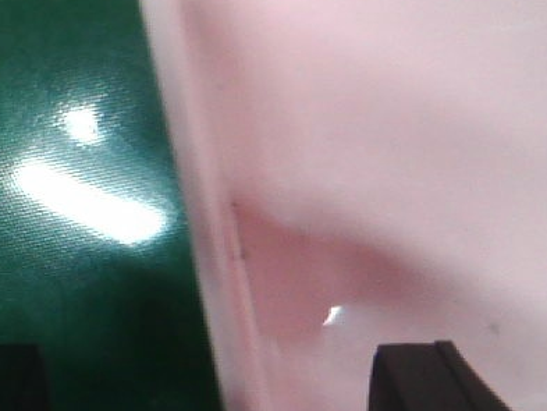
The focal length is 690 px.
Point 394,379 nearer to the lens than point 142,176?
Yes.
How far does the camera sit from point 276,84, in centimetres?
About 20.9 centimetres.
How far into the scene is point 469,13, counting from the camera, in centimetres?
About 21.1 centimetres.
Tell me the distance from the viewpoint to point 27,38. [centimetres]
About 20.7 centimetres.
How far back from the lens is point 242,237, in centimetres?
About 20.9 centimetres.
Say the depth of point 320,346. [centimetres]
About 20.9 centimetres.
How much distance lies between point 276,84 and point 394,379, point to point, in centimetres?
About 12.4 centimetres.
